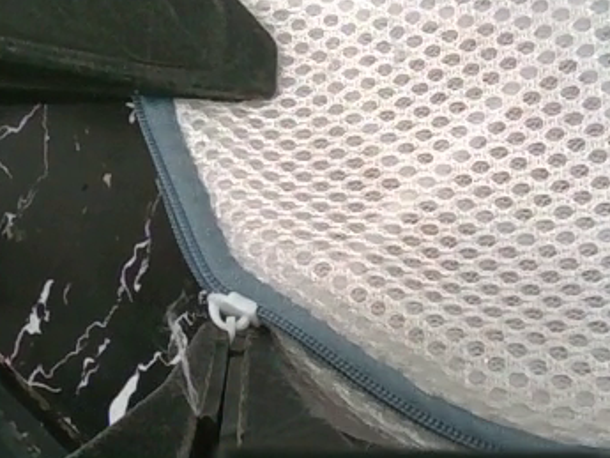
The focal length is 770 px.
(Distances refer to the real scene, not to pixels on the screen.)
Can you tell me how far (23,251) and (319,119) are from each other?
23.8 cm

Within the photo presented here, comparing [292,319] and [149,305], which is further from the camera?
[149,305]

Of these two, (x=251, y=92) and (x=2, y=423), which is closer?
(x=251, y=92)

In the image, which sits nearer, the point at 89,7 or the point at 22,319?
the point at 89,7

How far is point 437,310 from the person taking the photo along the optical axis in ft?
0.435

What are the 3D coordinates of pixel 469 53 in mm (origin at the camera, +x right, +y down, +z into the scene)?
(31, -33, 147)

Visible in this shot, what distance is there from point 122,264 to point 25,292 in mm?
58

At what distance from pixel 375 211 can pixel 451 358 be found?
3.1 cm

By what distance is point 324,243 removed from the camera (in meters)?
0.141

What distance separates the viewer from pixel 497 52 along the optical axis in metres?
0.145

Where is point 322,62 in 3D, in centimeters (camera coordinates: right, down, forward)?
(0.4, -3.5, 16.4)

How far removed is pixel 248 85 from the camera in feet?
0.521

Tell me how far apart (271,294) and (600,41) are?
0.073 metres

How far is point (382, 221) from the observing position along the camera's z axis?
142 millimetres

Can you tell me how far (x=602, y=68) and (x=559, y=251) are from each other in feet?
0.108

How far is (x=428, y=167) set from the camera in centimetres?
14.5

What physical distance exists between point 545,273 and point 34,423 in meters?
0.264

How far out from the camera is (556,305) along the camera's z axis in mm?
132

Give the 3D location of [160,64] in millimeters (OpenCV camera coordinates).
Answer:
(-29, -32, 152)

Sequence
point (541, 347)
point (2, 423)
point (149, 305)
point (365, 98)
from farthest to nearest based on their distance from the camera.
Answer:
point (2, 423), point (149, 305), point (365, 98), point (541, 347)

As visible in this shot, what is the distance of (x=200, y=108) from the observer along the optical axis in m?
0.163

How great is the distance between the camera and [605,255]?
13.3 cm

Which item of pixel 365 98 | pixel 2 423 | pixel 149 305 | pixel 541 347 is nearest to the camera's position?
pixel 541 347
